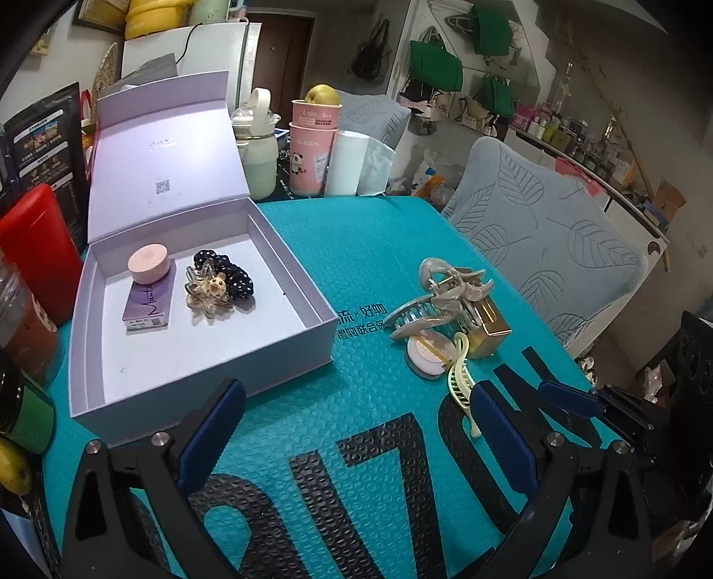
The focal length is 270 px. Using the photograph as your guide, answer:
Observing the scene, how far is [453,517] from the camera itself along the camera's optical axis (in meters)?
0.153

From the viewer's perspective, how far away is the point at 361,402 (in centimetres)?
21.6

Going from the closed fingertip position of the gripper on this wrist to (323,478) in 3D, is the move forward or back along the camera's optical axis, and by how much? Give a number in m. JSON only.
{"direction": "forward", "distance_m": 0.036}

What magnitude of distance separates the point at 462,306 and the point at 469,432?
12.3 cm

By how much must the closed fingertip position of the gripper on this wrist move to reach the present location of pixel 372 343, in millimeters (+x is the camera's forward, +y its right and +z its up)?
(132, 17, -5)

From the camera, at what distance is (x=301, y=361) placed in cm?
21.0

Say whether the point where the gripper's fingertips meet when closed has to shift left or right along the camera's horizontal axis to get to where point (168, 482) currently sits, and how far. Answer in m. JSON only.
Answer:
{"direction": "left", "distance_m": 0.048}

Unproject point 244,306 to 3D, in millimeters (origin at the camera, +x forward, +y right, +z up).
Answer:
(259, -111, -5)

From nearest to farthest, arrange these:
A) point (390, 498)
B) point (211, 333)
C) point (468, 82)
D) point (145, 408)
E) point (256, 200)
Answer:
point (145, 408) < point (390, 498) < point (211, 333) < point (256, 200) < point (468, 82)

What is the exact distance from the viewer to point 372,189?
47.3 centimetres

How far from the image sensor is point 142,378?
0.586 feet

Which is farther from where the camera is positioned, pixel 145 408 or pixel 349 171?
pixel 349 171

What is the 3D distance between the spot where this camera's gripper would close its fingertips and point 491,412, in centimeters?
6.7

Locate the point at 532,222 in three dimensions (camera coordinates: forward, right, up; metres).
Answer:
(0.420, 0.332, 0.149)

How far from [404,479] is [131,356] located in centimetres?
26.0

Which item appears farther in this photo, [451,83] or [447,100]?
[447,100]

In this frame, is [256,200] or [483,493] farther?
[256,200]

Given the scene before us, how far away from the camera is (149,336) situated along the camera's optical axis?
20.8 centimetres

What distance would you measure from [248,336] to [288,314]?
4.6cm

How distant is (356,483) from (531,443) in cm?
14.7

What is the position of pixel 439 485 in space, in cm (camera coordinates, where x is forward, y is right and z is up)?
(17.3, 6.6, -14.5)

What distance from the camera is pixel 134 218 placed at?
23.1 cm

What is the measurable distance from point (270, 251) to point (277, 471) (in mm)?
217

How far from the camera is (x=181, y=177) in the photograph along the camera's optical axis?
26.7cm

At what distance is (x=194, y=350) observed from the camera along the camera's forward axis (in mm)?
213

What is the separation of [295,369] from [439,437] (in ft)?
0.438

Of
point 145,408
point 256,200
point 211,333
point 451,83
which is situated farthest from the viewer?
point 451,83
